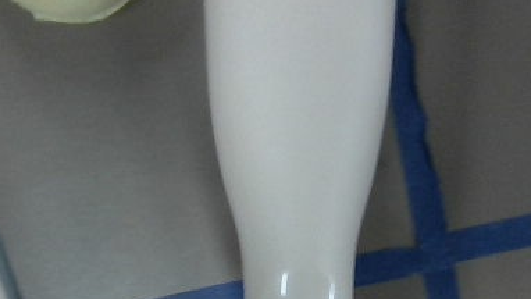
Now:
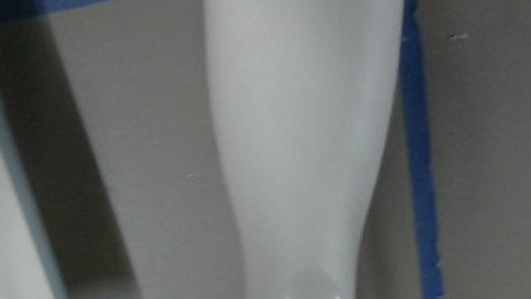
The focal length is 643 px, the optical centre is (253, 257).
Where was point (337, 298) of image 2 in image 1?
moved
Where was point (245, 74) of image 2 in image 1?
moved
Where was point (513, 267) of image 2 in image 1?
out of view
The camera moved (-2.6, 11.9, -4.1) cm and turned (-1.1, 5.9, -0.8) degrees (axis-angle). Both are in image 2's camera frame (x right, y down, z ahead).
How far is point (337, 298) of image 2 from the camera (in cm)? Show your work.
In image 1: it moved, so can't triangulate
Depth ~ 12.5 cm
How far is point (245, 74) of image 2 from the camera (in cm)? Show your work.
In image 1: it moved, so can't triangulate
Depth ~ 11.9 cm
